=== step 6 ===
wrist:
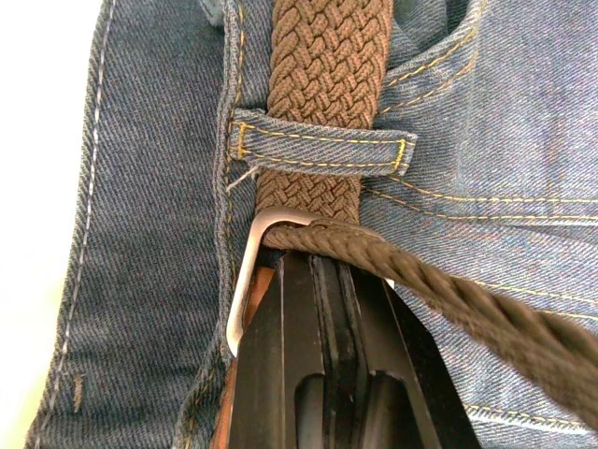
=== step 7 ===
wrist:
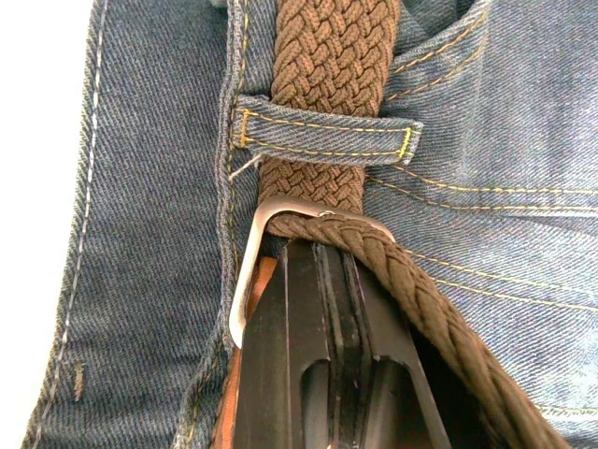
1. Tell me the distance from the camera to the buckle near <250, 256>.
Depth: 8.7cm.
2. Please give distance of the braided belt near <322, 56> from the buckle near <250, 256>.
Close to 5.0cm.
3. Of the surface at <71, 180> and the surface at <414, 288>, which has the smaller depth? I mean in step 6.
The closer one is the surface at <414, 288>.
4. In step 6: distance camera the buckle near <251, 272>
9.0cm, roughly.
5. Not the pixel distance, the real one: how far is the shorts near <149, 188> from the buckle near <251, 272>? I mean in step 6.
Roughly 3.5cm in a straight line.
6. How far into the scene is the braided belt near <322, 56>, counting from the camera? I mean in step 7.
8.5cm, roughly.
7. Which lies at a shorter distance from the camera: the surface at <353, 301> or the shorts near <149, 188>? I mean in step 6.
That's the surface at <353, 301>.
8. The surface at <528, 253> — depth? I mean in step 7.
About 11.7cm from the camera.
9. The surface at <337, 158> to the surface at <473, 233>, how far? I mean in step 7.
Approximately 5.4cm.
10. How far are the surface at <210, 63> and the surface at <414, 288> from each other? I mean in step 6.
That's roughly 7.7cm.
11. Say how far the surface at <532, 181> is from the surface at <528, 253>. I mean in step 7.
2.4cm
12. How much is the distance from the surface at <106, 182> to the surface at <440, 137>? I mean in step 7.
Looks like 9.3cm.
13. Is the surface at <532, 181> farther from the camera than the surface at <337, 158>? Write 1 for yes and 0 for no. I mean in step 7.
1
